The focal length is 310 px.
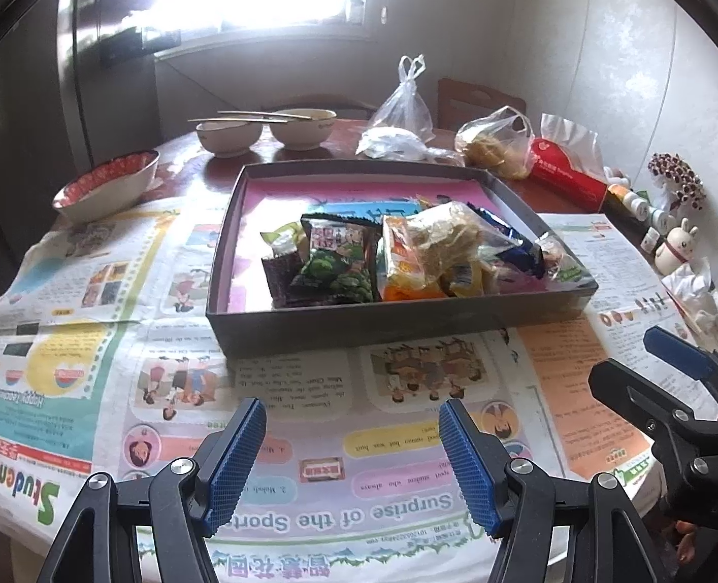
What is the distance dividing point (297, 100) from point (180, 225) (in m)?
1.121

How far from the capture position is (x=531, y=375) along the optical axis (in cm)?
19.5

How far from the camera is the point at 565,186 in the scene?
0.474 meters

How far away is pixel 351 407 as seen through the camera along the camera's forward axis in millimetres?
169

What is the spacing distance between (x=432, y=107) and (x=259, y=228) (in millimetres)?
1314

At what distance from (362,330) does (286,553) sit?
13.3cm

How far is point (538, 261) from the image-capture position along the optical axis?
0.238 metres

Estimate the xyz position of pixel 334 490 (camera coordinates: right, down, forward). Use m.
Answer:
(-0.012, 0.098, 0.133)

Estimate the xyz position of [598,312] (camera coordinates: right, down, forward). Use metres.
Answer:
(0.249, 0.015, 0.257)

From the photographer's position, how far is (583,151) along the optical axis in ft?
1.456

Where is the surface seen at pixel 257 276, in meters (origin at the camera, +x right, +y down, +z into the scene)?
(-0.076, -0.012, 0.227)

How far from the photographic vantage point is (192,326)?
199mm

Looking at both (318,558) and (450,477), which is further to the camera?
(450,477)

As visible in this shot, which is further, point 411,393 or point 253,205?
point 253,205

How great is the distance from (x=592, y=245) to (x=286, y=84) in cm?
124.7

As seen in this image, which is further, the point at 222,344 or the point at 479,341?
the point at 479,341

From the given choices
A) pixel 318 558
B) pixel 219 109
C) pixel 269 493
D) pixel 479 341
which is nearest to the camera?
pixel 318 558

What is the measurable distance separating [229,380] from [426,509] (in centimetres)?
13.4

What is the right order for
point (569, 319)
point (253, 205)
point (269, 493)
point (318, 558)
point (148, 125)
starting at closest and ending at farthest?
point (318, 558), point (269, 493), point (569, 319), point (253, 205), point (148, 125)

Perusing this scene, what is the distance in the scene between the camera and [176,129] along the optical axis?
1.061 metres

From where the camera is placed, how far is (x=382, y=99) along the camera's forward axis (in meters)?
1.191

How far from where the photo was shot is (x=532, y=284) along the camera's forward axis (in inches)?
9.19

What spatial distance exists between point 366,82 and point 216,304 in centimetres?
132.8
